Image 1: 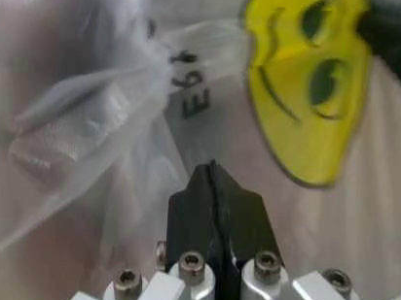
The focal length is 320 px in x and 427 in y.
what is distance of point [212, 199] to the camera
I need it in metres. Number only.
0.114

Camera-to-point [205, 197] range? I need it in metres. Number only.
0.114

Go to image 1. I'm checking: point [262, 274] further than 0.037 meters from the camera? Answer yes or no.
yes

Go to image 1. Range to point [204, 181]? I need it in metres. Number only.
0.121

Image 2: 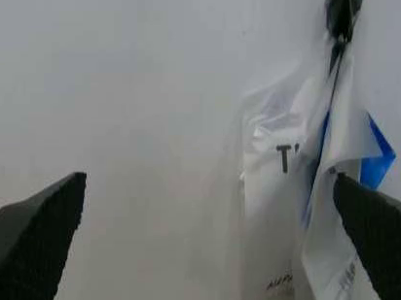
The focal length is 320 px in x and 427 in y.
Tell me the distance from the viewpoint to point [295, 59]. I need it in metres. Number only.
0.466

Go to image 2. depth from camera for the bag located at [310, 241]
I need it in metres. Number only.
0.439

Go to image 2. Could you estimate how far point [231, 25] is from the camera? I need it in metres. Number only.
0.442

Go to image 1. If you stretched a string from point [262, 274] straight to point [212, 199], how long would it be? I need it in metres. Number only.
0.034

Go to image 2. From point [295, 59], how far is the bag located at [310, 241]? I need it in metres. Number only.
0.193

